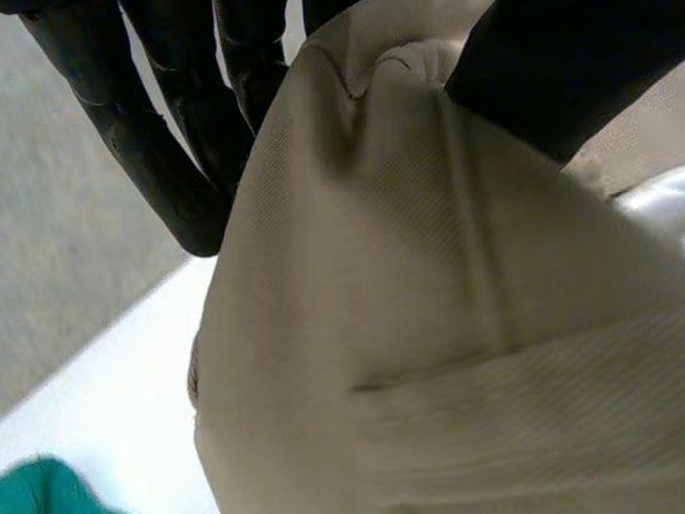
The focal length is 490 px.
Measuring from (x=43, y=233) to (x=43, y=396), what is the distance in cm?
18.3

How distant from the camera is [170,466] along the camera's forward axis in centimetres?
33.5

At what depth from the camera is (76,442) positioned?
417 mm

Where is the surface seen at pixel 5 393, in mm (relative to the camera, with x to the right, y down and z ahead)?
(-386, 156, 537)

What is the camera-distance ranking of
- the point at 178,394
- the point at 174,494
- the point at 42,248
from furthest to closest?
the point at 42,248 → the point at 178,394 → the point at 174,494

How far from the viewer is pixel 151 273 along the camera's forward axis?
0.605 metres

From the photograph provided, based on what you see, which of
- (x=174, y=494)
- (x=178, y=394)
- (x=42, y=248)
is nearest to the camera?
(x=174, y=494)

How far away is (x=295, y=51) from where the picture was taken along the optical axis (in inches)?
25.51

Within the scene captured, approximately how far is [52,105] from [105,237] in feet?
0.507

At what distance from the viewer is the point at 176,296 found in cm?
55.4

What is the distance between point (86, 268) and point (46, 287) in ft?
0.155

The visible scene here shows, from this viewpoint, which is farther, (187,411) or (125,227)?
(125,227)

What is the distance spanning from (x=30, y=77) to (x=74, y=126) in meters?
0.062

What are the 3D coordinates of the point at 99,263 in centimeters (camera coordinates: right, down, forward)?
(-29.1, 0.7, 56.9)

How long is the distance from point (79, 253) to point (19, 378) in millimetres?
160

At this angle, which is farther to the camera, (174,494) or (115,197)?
(115,197)

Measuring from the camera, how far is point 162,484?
32.4 centimetres

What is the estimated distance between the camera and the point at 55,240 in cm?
53.7

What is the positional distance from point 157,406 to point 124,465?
52 millimetres

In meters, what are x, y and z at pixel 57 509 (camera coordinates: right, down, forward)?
(-0.185, 0.165, 0.306)

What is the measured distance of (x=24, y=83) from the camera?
48.8 cm

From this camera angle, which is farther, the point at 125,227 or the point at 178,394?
the point at 125,227

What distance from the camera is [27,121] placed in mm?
497
